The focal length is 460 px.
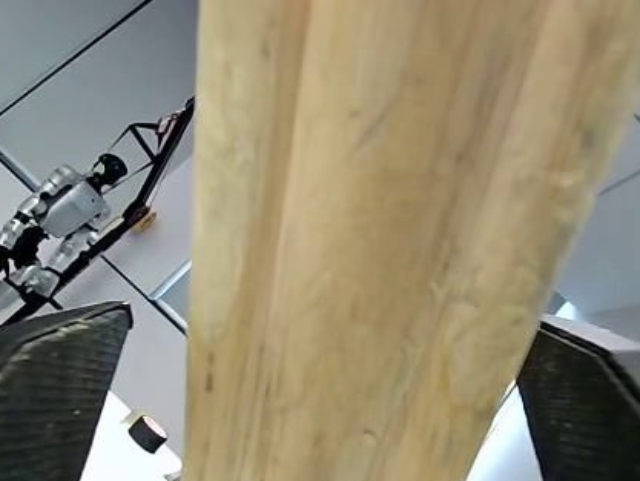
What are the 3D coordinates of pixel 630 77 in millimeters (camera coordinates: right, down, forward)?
(42, -22, 64)

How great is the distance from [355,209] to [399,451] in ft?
0.139

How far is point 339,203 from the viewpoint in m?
0.069

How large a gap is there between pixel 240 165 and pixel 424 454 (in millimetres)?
57

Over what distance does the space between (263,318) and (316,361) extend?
0.038 ft

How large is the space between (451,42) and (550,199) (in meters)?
0.026

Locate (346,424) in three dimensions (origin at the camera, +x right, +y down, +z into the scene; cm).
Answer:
(0.4, 3.1, 7.6)

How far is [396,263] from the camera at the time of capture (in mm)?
72

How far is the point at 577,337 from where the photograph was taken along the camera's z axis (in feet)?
0.264

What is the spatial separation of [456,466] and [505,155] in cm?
5.6

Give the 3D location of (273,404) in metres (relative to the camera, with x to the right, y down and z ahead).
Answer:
(-0.008, 0.029, 0.079)

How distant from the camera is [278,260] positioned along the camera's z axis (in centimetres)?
7.4

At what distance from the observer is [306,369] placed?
0.075 m

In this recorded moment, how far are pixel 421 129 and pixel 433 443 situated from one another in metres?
0.052

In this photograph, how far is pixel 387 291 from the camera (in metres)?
0.072

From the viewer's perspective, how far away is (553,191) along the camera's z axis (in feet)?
0.217

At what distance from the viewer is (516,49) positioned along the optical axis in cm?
5.7

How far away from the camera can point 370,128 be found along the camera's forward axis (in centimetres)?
6.6
